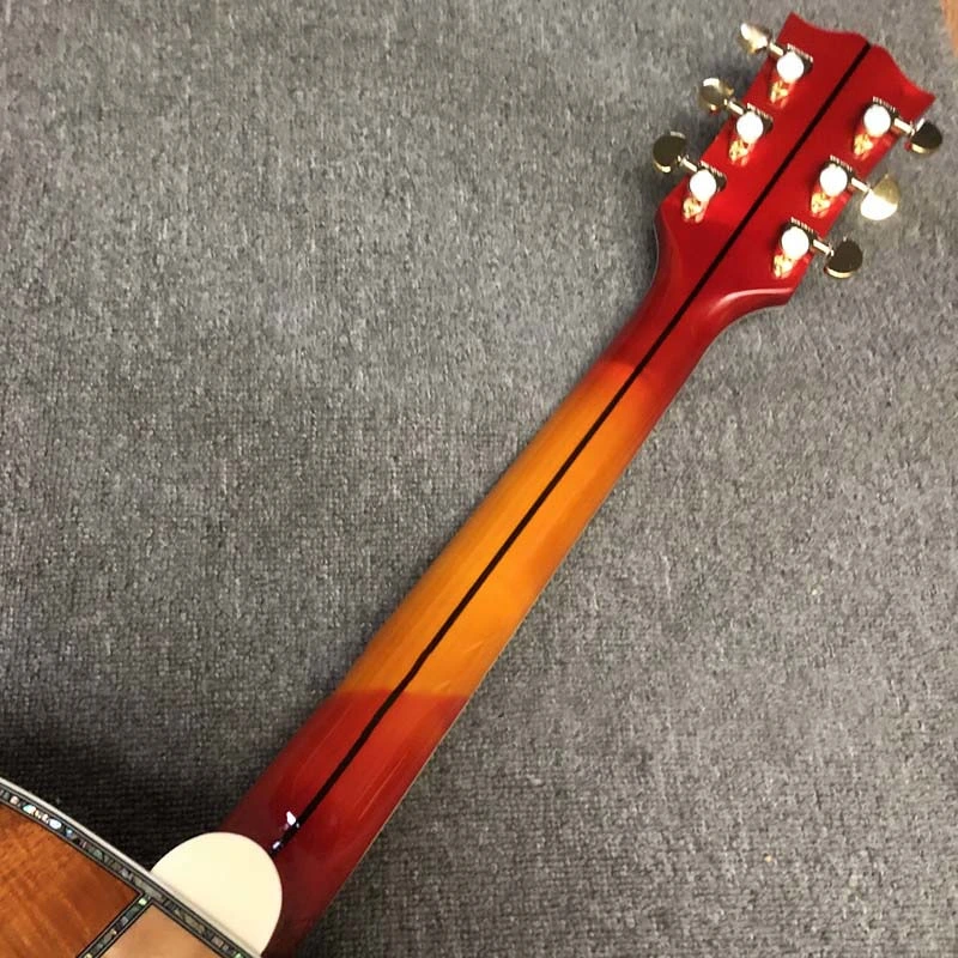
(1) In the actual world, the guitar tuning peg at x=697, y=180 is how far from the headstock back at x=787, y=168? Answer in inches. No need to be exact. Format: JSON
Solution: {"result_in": 2}
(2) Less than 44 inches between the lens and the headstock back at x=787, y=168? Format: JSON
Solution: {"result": true}
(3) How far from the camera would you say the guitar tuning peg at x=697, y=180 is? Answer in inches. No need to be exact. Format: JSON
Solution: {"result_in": 30}
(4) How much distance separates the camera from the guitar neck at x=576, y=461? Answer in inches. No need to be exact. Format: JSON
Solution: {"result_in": 29}
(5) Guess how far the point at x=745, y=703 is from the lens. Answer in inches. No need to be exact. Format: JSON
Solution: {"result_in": 30}
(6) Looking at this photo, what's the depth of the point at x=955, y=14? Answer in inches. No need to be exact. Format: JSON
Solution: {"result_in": 36}
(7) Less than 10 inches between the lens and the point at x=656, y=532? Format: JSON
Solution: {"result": false}
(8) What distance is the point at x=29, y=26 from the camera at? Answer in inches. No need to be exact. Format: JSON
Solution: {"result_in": 34}
